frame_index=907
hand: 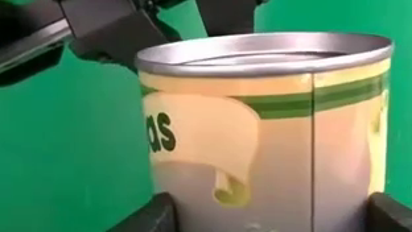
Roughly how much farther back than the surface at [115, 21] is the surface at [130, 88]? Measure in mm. 117
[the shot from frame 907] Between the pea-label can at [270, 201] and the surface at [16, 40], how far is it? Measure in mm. 105
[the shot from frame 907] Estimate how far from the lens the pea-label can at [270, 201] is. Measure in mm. 86
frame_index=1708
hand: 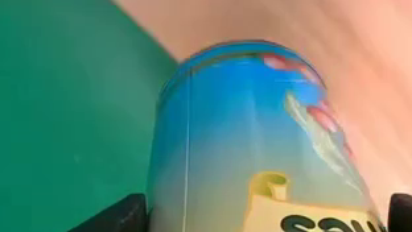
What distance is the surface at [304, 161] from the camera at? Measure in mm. 99
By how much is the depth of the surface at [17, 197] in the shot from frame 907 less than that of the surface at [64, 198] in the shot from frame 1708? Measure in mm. 60
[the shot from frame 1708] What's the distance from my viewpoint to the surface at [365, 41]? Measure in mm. 191
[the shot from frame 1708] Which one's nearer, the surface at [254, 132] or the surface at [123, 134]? surface at [254, 132]
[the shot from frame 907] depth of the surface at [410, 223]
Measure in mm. 82
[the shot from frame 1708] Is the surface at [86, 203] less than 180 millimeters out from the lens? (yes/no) No
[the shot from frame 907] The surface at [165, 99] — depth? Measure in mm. 91
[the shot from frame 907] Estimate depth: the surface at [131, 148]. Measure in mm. 225
